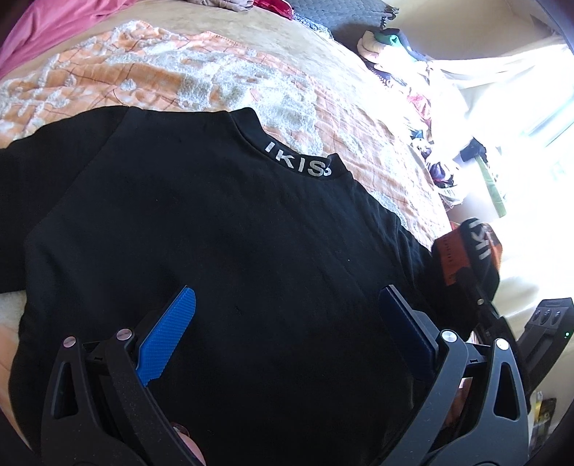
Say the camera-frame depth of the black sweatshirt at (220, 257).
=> 5.7 inches from the camera.
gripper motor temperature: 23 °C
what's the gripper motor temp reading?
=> 23 °C
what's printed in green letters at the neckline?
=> The letters are white, not green; "KIS" is readable.
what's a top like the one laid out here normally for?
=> It's worn on the upper body as clothing.
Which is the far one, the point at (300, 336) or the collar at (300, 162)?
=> Farther: the collar at (300, 162)
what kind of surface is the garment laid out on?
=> It's spread on a pale cloth with a floral pattern, which looks like bedding.
